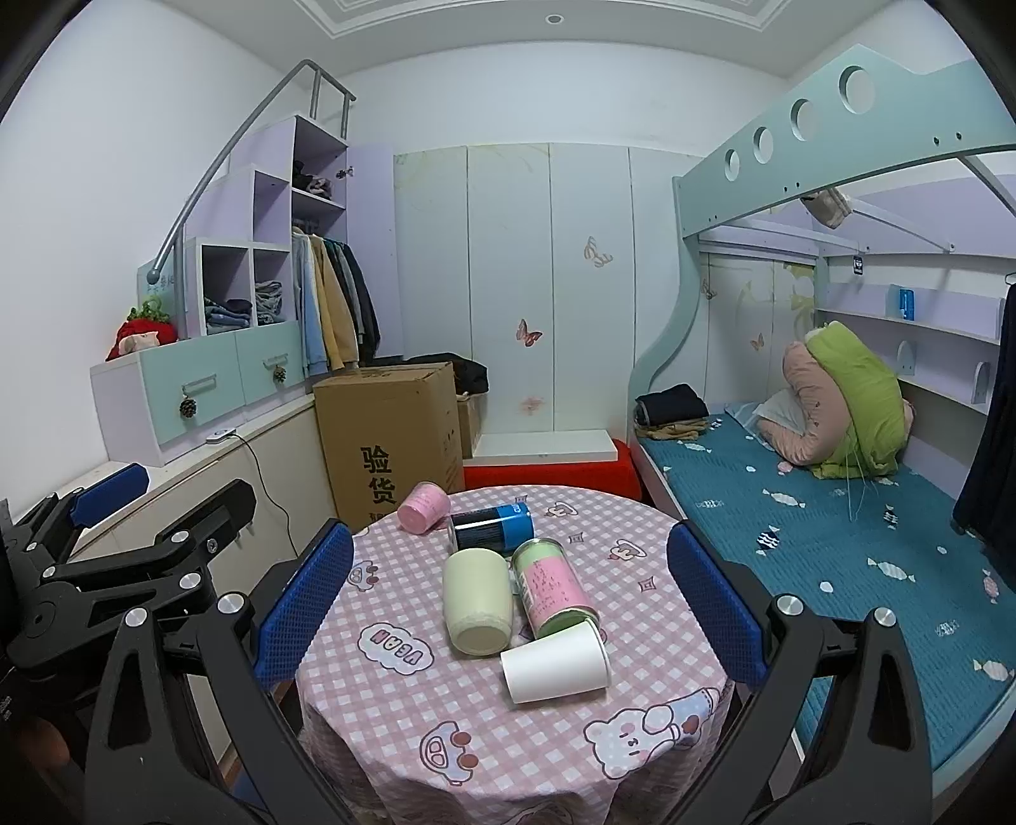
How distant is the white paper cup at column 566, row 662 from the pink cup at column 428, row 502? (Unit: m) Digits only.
0.365

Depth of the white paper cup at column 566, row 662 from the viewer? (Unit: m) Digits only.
0.281

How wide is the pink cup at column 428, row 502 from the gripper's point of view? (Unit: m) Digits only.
0.061

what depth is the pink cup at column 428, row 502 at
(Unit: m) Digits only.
0.594

